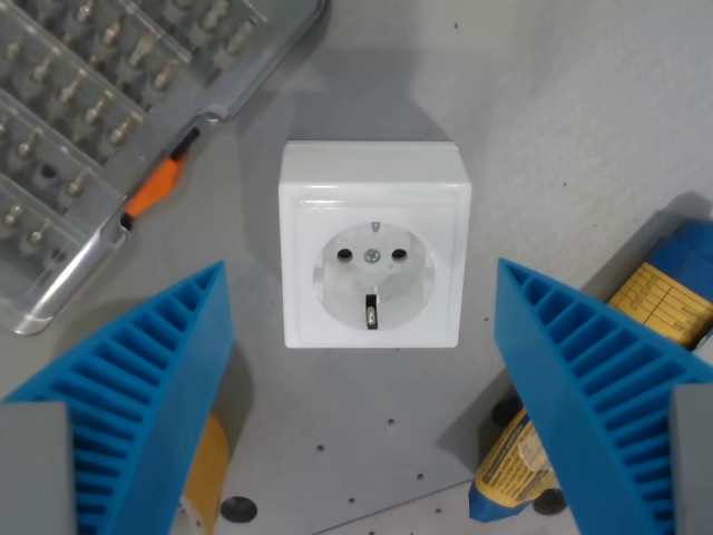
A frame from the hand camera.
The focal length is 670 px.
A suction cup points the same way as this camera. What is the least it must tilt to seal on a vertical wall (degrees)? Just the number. 64
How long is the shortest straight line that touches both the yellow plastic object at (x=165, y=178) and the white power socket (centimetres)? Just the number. 3.6
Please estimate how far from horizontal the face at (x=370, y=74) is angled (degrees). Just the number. 0
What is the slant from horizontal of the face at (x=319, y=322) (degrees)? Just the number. 1
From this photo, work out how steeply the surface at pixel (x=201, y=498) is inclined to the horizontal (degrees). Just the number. 90
